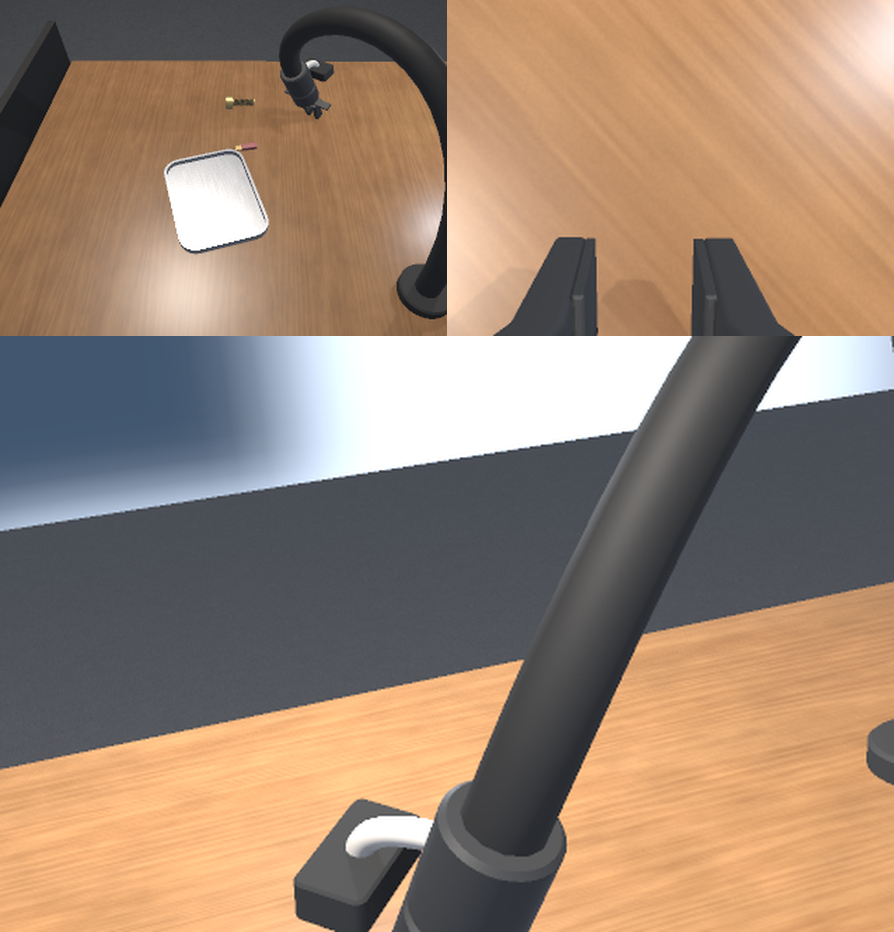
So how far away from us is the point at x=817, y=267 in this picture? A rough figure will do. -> Close to 12 cm.
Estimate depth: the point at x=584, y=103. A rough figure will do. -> I'd say 11 cm.
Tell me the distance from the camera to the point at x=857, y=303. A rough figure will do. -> About 12 cm from the camera.
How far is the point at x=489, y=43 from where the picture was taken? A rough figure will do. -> Close to 11 cm.
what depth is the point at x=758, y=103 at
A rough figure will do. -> Roughly 12 cm.
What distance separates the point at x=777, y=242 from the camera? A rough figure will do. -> Depth: 12 cm.
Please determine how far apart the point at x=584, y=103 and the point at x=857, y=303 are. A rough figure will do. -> About 7 cm apart.
